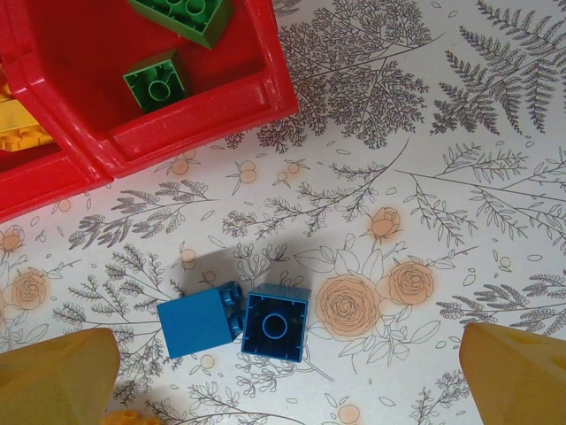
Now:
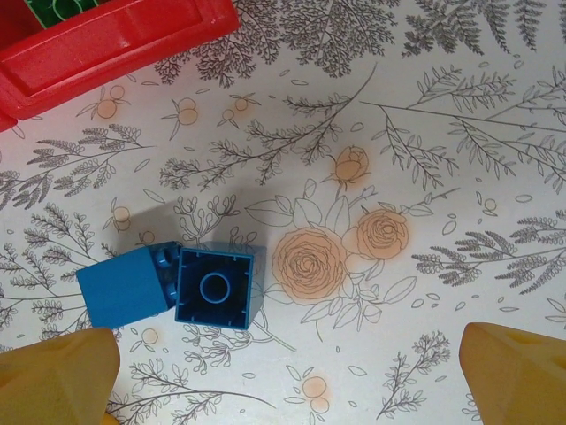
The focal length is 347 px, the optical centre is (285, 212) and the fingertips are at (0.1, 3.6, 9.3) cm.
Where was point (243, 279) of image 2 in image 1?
[299, 320]
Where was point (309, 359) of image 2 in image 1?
[344, 388]
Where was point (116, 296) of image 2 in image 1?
[190, 328]
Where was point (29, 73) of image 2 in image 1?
[131, 144]
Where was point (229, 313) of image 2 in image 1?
[285, 348]
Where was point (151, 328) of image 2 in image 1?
[209, 355]
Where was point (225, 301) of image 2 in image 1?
[282, 337]
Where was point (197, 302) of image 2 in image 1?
[259, 337]
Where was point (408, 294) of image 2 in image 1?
[432, 336]
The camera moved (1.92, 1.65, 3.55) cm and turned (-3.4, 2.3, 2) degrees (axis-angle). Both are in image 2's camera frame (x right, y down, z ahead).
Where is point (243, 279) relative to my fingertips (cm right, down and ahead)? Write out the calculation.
Match in image 1: (299, 320)
Lens distortion: small
Corrected for the turn = (299, 320) rotated by (3.4, -2.3, -2) degrees = (288, 297)
Shift in x = 288 − 243 = 45 px
Pixels from centre = 288 − 285 = 3 px
Depth = (focal length × move right − pixels from centre × move ahead) ÷ shift = (347 × 1.92 − 3 × 3.55) ÷ 45 = (666.24 − 10.65) ÷ 45 = 655.59 ÷ 45 = 14.6 cm
Right of the camera = (x − centre x) × depth ÷ focal length = (243 − 285) × 14.6 ÷ 347 = -1.8 cm
Down from the camera = (y − centre y) × depth ÷ focal length = (279 − 212) × 14.6 ÷ 347 = 2.8 cm
From the fingertips = (right, down, depth) − fingertips = (-1.8, 2.8, 14.6) − (0.1, 3.6, 9.3) = (-1.9, -0.8, 5.3) cm
Between the fingers? no
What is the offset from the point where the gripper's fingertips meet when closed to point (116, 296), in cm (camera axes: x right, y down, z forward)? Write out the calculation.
Match in image 1: (190, 328)
Lens distortion: small
Corrected for the turn = (190, 328) rotated by (3.4, -2.3, -2) degrees = (180, 310)
Shift in x = 180 − 116 = 64 px
Pixels from centre = 180 − 285 = -105 px
Depth = (focal length × move right − pixels from centre × move ahead) ÷ shift = (347 × 1.92 − (-105) × 3.55) ÷ 64 = (666.24 − (-372.75)) ÷ 64 = 1038.99 ÷ 64 = 16.2 cm
Right of the camera = (x − centre x) × depth ÷ focal length = (116 − 285) × 16.2 ÷ 347 = -7.9 cm
Down from the camera = (y − centre y) × depth ÷ focal length = (296 − 212) × 16.2 ÷ 347 = 3.9 cm
From the fingertips = (right, down, depth) − fingertips = (-7.9, 3.9, 16.2) − (0.1, 3.6, 9.3) = (-8.0, 0.3, 6.9) cm
Between the fingers? no
